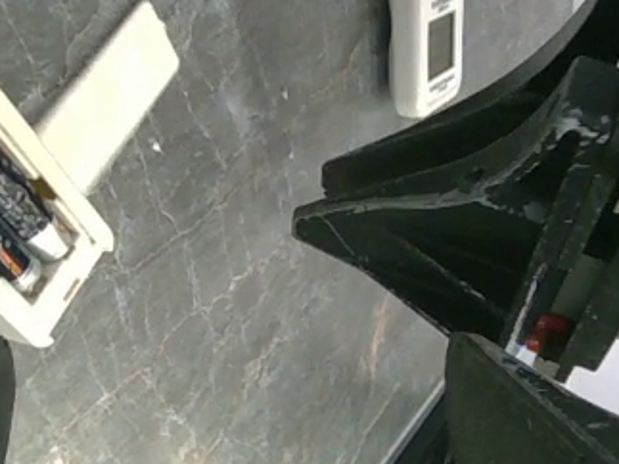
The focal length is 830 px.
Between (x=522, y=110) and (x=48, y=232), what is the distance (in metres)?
0.134

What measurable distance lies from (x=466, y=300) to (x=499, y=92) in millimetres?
62

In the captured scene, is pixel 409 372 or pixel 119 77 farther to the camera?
pixel 409 372

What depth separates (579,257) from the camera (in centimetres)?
21.4

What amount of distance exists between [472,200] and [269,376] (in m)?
0.140

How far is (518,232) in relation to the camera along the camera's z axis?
23.2cm

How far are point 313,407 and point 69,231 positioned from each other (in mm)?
194

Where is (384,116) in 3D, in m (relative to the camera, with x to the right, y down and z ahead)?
(0.032, -0.052, 0.378)

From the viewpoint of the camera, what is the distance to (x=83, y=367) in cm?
23.4

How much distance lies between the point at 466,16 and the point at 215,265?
0.235 meters

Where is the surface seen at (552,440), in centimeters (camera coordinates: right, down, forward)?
(2.8, 2.5, 10.0)

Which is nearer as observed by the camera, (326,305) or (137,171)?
(137,171)

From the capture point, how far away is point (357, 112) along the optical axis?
355mm

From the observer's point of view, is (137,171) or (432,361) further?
(432,361)

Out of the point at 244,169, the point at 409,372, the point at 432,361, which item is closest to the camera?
the point at 244,169

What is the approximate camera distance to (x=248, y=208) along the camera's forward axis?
0.294 metres

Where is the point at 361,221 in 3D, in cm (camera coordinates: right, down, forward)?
(1.5, -0.3, 25.9)

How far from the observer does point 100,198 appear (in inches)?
9.04

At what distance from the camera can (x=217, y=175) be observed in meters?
0.276

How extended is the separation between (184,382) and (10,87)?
123 millimetres

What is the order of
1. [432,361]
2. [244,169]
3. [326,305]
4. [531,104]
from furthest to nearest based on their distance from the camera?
[432,361]
[326,305]
[244,169]
[531,104]

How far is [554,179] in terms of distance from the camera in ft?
0.689

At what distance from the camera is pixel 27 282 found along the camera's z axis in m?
0.186
